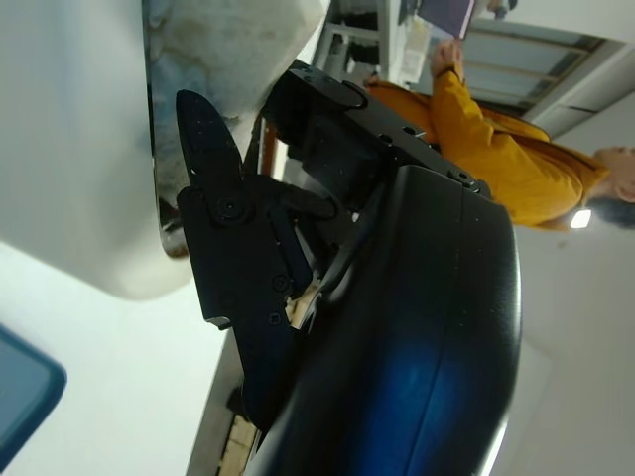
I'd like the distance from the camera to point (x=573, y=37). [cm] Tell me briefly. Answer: Measured from the camera, point (x=573, y=37) is 307.9 centimetres away.
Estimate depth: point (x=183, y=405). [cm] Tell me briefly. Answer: The z-distance from the camera to point (x=183, y=405) is 52.8 centimetres.
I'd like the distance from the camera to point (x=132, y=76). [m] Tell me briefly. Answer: The distance from the camera to point (x=132, y=76) is 0.081 metres.
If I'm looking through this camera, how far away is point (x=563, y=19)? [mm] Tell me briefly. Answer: The z-distance from the camera to point (x=563, y=19) is 2556 millimetres.
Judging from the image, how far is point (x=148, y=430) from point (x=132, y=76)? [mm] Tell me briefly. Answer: Going straight from point (x=148, y=430) to point (x=132, y=76) covers 533 millimetres.
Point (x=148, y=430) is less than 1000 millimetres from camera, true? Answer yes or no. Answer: yes
